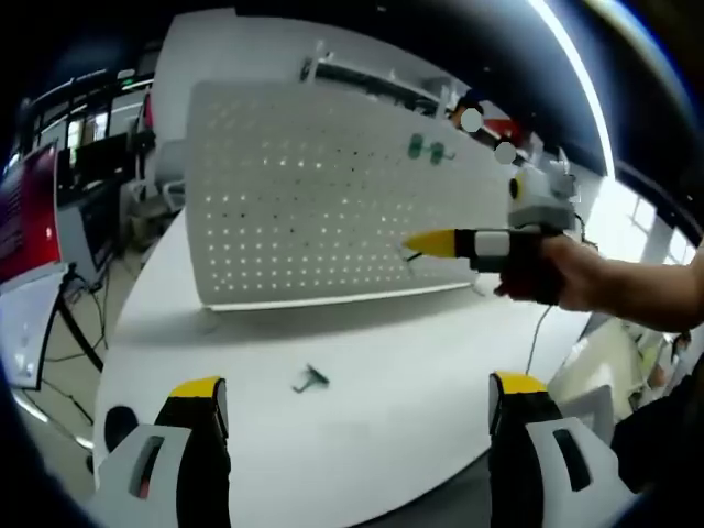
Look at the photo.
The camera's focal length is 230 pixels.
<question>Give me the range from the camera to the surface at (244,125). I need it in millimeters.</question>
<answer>234 mm.</answer>
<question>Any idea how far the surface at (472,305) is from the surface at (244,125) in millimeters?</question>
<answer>619 mm.</answer>
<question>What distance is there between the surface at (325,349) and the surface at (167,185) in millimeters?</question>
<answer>1742 mm.</answer>
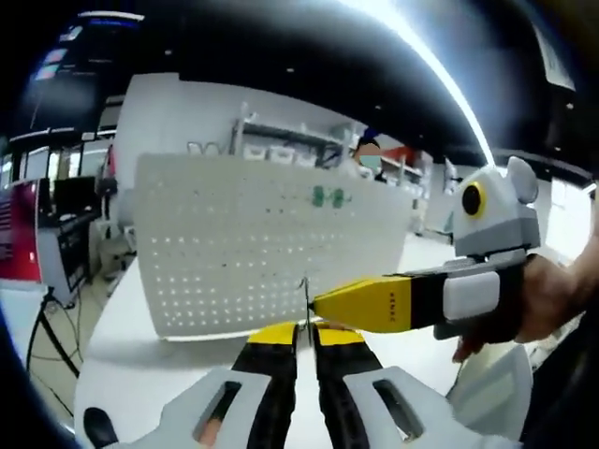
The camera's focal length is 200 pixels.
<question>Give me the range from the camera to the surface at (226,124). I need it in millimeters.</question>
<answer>2372 mm.</answer>
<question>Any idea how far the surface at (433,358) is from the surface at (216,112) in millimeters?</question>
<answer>3122 mm.</answer>
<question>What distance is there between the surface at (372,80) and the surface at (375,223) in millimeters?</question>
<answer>2763 mm.</answer>
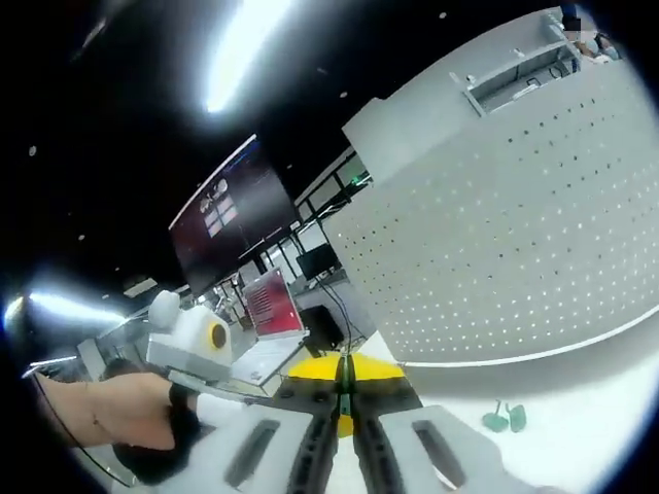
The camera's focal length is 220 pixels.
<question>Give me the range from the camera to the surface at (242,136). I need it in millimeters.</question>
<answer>2191 mm.</answer>
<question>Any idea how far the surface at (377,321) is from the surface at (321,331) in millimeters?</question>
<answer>2231 mm.</answer>
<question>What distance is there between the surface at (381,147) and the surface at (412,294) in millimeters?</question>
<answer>2854 mm.</answer>
